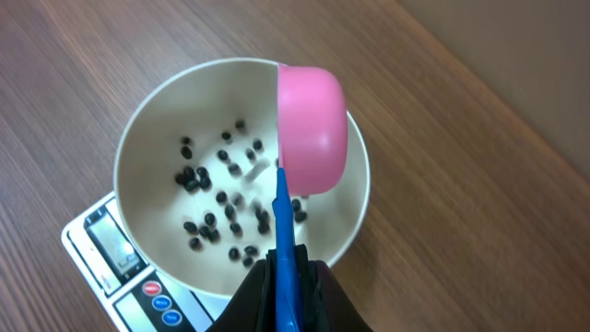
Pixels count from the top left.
Depth to the pellets at (212, 221), please. Answer in a sentence.
It's 24.4 centimeters away.
What's nearer the camera in this picture, the bowl at (138, 138) or the pink scoop at (312, 129)? Answer in a sentence.
The pink scoop is nearer the lens.
Depth reading at the surface at (33, 50)? Tell me briefly.
Looks like 32.0 centimeters.
Give the depth of the surface at (481, 77) relative to the camera. Answer in a sentence.
I'd estimate 38.0 centimeters.
